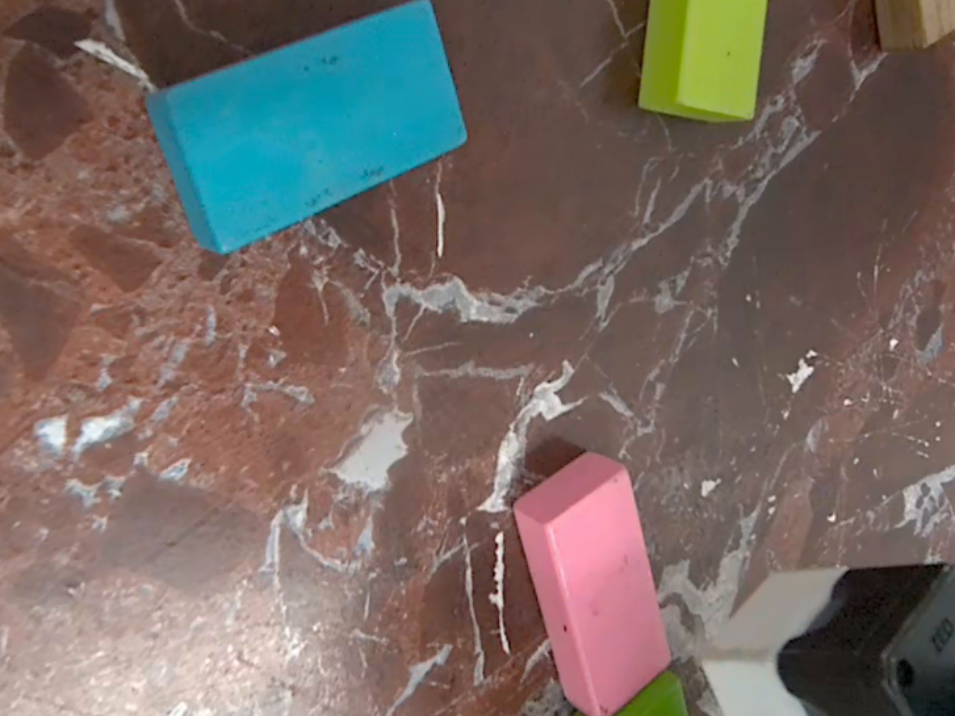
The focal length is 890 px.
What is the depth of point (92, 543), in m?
0.17
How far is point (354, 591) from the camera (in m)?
0.21
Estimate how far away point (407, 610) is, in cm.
21.6
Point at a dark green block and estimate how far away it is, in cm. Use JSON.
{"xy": [657, 710], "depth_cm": 24.4}
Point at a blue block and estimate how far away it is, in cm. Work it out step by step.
Pixel: (334, 113)
Endpoints: (174, 178), (452, 79)
Size in pixels = √((452 - 174)² + (178 - 79)²) = 295 px
Actual size ≈ 6.2 cm
Distance from the camera = focal length · actual size / size in pixels = 890 · 6.2 / 295 = 18.7 cm
